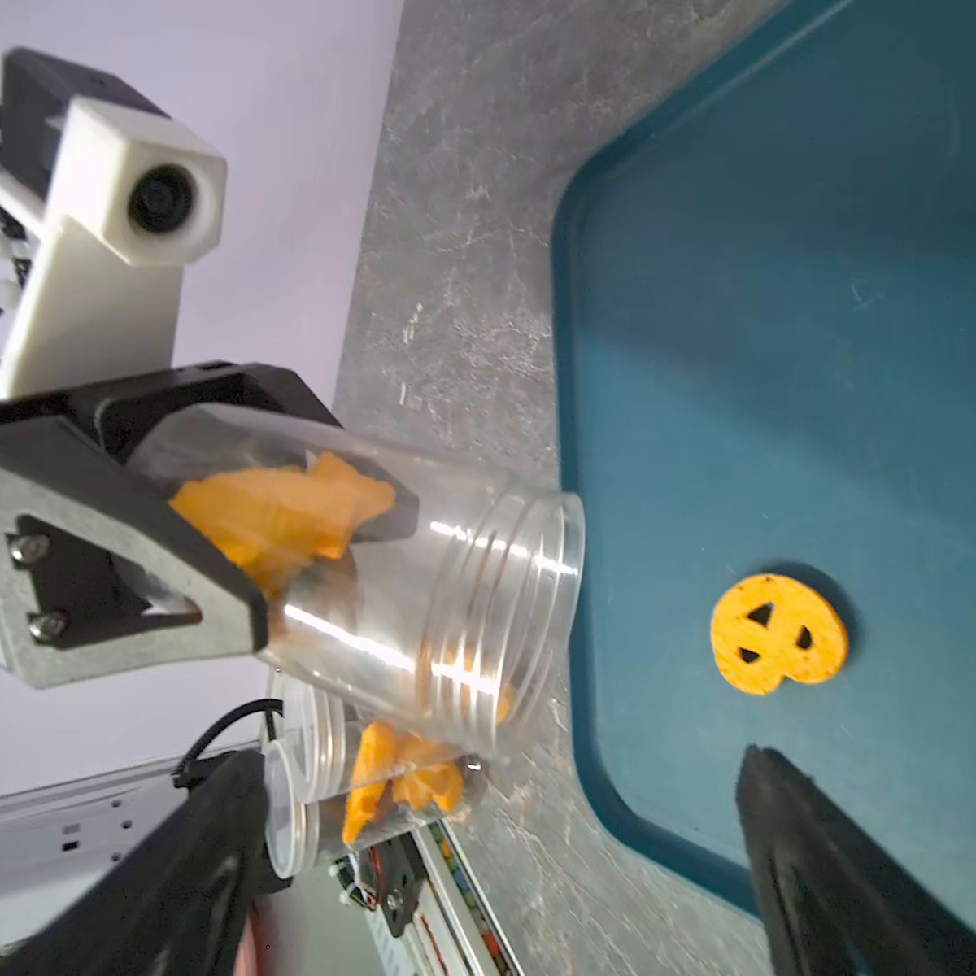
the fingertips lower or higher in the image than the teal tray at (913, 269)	lower
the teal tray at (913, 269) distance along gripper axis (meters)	0.120
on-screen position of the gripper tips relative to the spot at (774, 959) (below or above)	above
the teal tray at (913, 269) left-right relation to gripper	right
